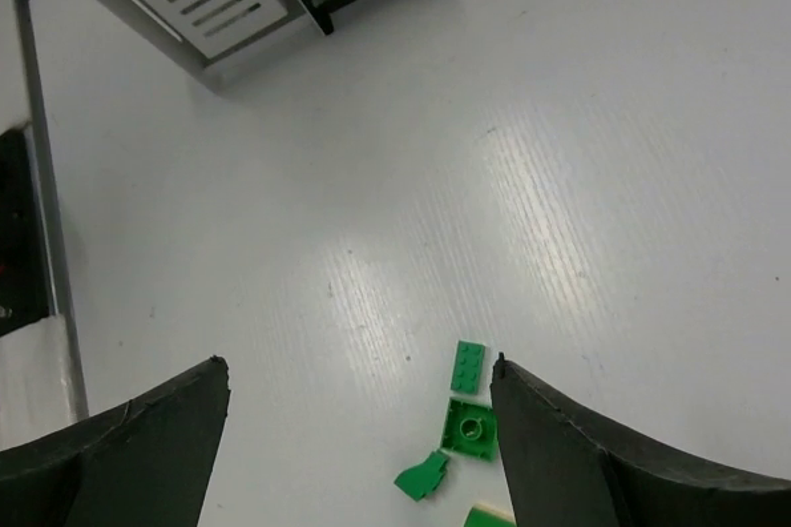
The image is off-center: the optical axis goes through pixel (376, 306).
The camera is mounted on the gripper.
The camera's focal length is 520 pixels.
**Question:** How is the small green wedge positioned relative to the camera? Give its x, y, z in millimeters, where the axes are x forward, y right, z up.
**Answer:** (320, 28, -106)

